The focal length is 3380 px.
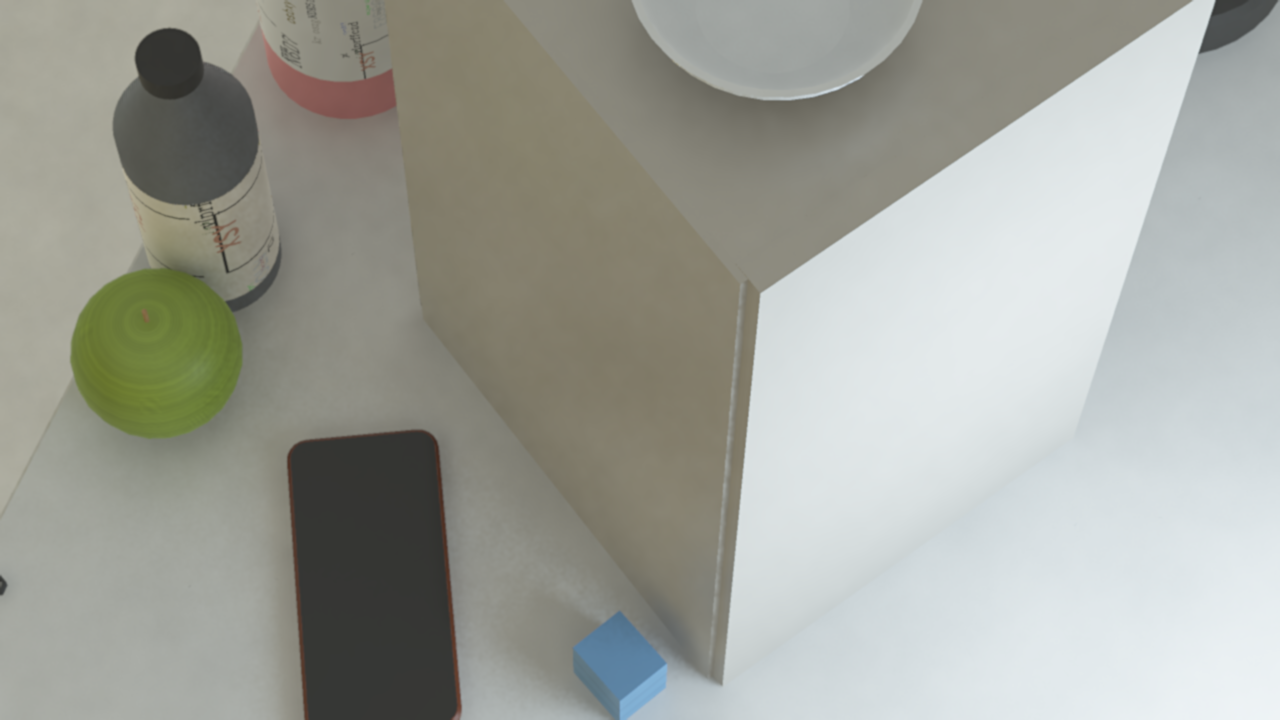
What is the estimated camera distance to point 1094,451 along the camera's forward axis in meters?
1.672

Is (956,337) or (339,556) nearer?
(956,337)

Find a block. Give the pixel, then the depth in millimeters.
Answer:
(619, 667), 1587 millimeters

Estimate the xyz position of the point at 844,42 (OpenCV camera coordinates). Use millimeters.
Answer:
(76, -118, 1254)

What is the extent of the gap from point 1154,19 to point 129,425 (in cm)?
59.1

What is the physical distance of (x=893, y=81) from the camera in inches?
49.36

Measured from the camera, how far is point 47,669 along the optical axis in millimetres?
1621

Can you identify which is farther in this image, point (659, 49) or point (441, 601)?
point (441, 601)

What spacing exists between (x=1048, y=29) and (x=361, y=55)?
51.5cm

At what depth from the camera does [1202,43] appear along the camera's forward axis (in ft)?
5.742

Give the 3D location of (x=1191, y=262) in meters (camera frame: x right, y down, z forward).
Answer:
(0.280, -0.049, 1.715)

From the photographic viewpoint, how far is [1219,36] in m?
1.748

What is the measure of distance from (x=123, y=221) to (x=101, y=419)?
2.415 ft

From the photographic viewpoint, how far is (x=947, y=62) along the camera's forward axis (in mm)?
1257

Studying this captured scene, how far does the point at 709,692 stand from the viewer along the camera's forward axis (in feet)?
5.313

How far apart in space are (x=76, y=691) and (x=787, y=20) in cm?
56.1

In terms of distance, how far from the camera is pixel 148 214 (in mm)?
1611

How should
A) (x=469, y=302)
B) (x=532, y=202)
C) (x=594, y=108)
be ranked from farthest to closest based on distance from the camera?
(x=469, y=302) → (x=532, y=202) → (x=594, y=108)
